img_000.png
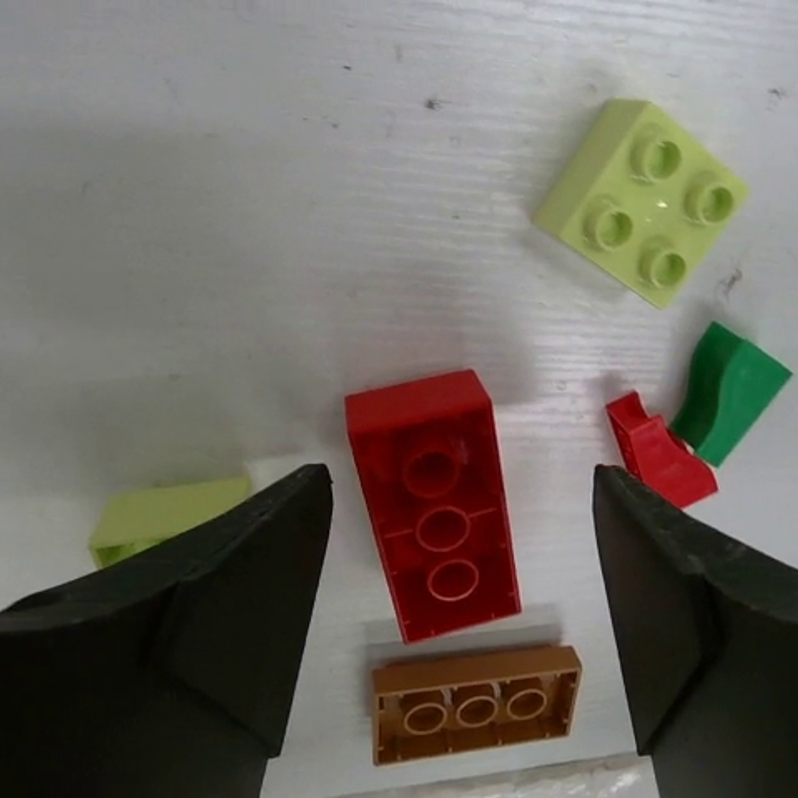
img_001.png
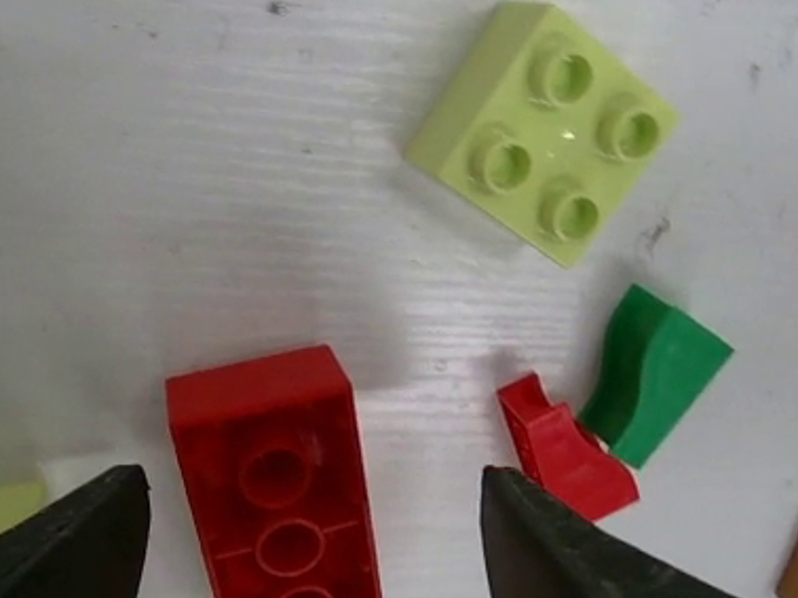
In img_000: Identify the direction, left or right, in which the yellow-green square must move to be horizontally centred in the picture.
Left.
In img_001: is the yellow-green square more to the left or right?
Right.
